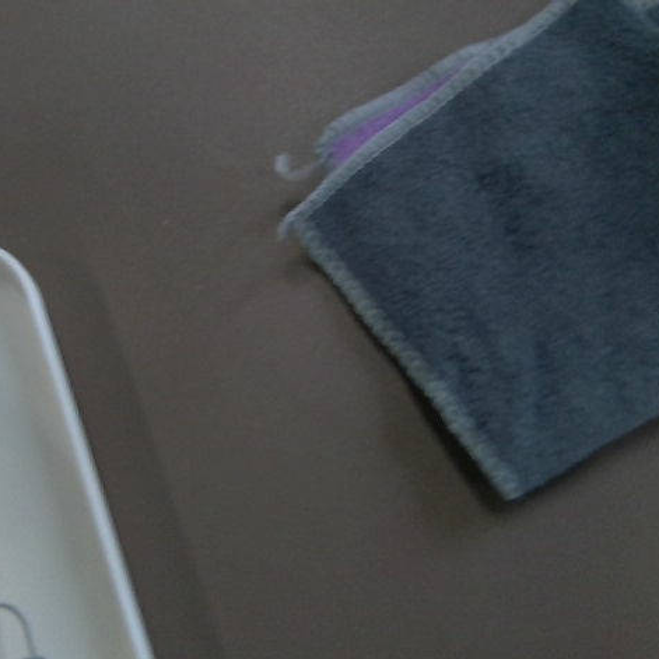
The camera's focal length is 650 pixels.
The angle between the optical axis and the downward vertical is 15°.
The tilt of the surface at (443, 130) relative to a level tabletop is 3°.
